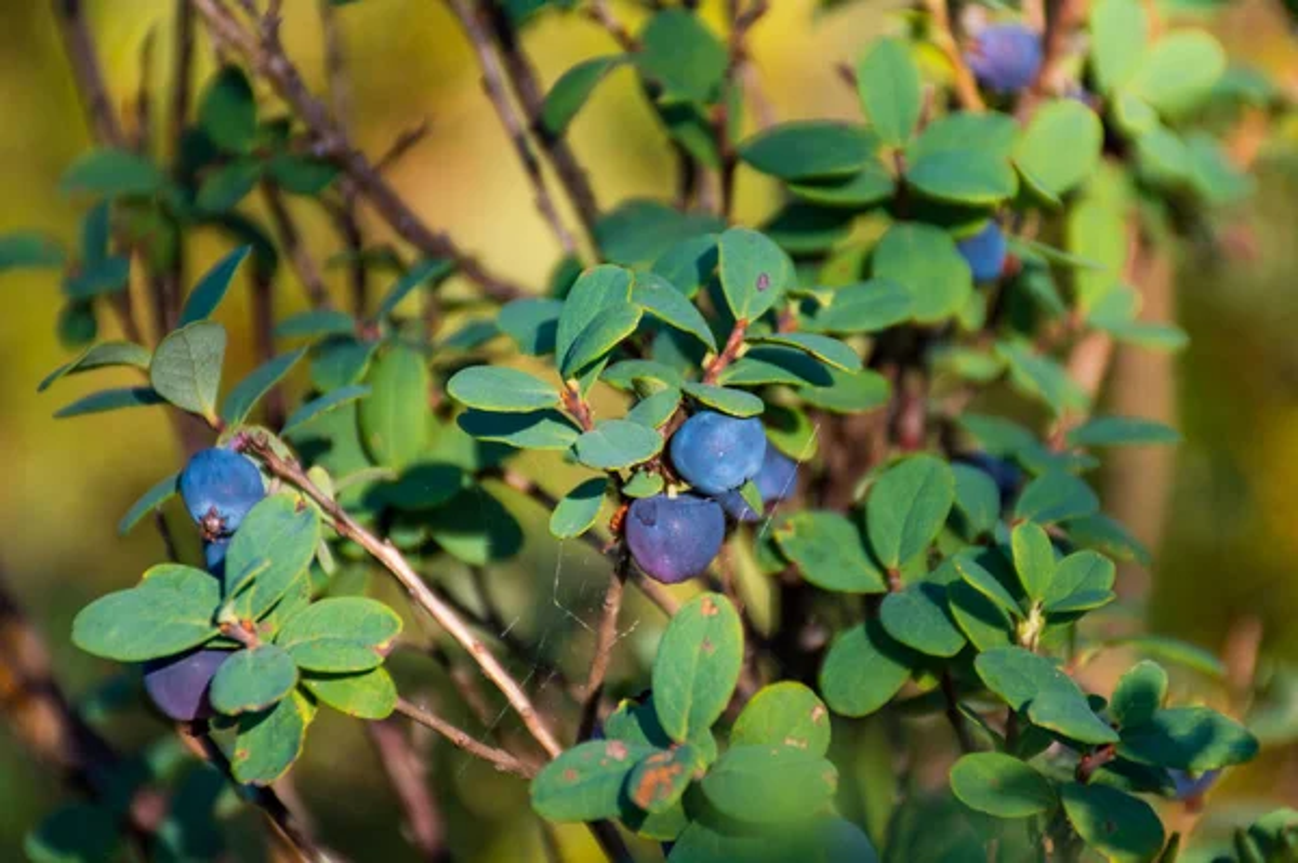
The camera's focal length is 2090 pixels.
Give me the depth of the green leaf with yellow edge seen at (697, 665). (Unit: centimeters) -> Around 20 cm.
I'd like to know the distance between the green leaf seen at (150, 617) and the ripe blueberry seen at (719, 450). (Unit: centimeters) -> Around 6 cm.
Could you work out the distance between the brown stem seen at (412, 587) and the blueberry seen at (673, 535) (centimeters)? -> Around 3 cm.
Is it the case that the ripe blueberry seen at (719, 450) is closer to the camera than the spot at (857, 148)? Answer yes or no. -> Yes.
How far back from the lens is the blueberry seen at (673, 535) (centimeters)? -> Around 20 cm.
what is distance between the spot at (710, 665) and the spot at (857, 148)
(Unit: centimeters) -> Around 8 cm.
